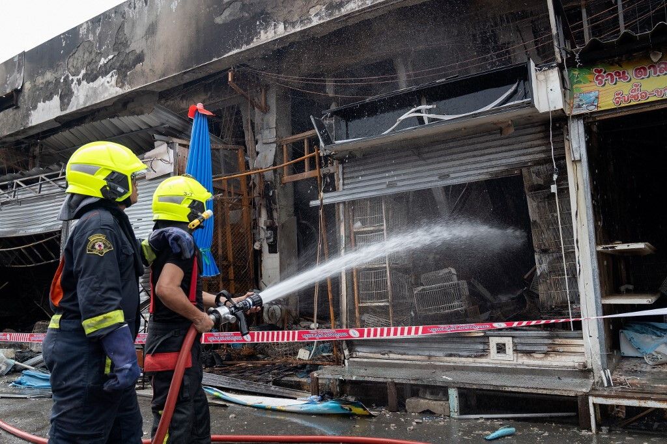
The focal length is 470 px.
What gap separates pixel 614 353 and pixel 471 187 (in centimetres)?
384

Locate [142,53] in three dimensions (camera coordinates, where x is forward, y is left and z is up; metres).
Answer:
(11.67, 4.72, 4.19)

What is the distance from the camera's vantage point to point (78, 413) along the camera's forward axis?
2664 mm

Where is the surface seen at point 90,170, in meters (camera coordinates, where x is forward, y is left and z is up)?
(3.04, 1.56, 0.33)

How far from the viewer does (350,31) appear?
30.9 ft

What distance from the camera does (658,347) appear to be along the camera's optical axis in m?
6.13

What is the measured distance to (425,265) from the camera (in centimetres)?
825

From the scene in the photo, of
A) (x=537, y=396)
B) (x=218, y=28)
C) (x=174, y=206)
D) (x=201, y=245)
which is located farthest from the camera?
(x=218, y=28)

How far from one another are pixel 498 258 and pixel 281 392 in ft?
15.6

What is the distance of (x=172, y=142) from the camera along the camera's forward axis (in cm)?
962

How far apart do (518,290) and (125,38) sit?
36.7 ft

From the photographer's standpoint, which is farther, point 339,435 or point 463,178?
point 463,178

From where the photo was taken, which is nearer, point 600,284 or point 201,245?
point 600,284

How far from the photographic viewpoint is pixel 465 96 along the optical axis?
20.7 feet

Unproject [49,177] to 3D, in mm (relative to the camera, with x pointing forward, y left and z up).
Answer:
(12672, 7627, 1200)

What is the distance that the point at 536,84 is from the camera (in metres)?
5.79

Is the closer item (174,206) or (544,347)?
(174,206)

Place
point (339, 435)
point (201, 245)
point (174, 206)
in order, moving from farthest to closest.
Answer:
point (201, 245), point (339, 435), point (174, 206)

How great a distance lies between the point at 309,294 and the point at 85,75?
8.44 m

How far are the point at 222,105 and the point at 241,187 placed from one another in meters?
2.35

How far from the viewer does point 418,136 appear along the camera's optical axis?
22.1ft

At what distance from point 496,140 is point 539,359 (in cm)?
292

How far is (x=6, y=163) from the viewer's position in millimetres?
14883
